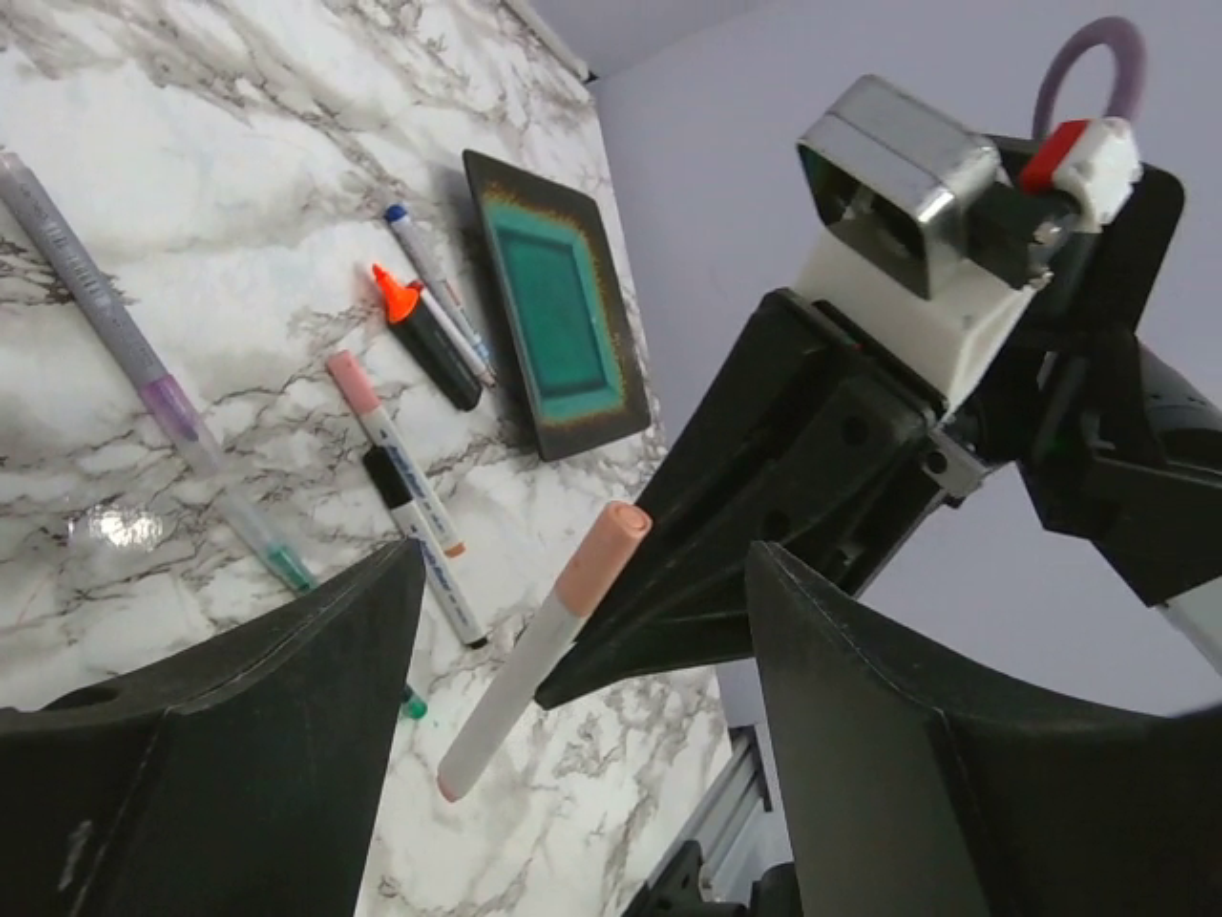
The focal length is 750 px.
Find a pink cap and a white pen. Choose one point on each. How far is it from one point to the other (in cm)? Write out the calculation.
Pink cap: pixel (346, 371), depth ≈ 35.7 cm
White pen: pixel (379, 467), depth ≈ 36.8 cm
Offset across the image ≈ 4.7 cm
Depth offset = 36.8 - 35.7 = 1.1 cm
Total distance = √(offset across the image² + depth offset²) = √(4.7² + 1.1²) = 4.8 cm
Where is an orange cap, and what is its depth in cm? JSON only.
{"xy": [401, 297], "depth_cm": 39.8}
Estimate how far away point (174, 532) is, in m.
0.269
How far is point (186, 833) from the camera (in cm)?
7.0
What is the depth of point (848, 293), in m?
0.209
